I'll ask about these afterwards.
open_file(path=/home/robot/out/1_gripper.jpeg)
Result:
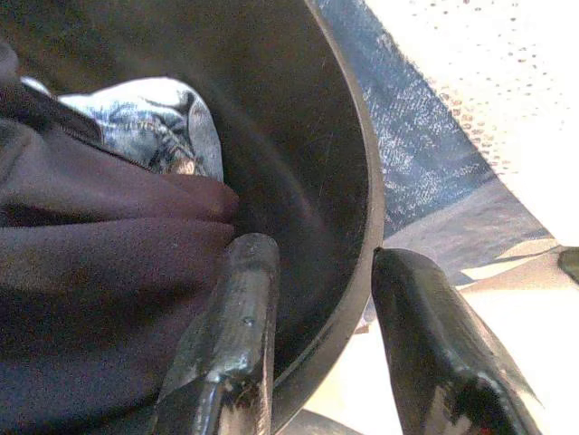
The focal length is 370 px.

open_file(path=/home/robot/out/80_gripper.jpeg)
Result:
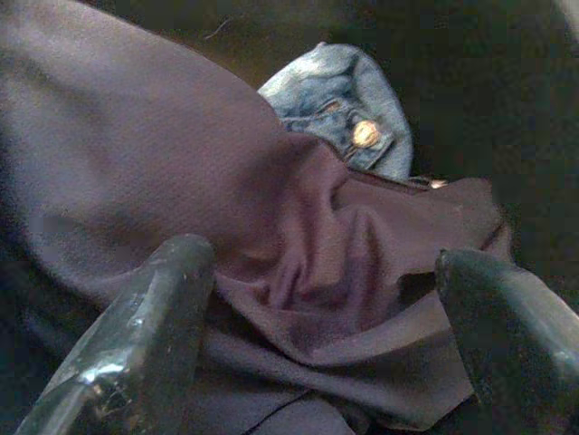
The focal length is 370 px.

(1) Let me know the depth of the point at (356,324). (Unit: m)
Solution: 0.138 m.
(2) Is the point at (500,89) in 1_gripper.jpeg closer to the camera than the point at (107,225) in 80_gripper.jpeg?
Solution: No.
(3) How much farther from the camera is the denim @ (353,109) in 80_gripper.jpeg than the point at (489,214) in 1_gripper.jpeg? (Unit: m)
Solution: 0.042 m.
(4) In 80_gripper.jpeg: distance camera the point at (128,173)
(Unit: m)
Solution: 0.108 m.
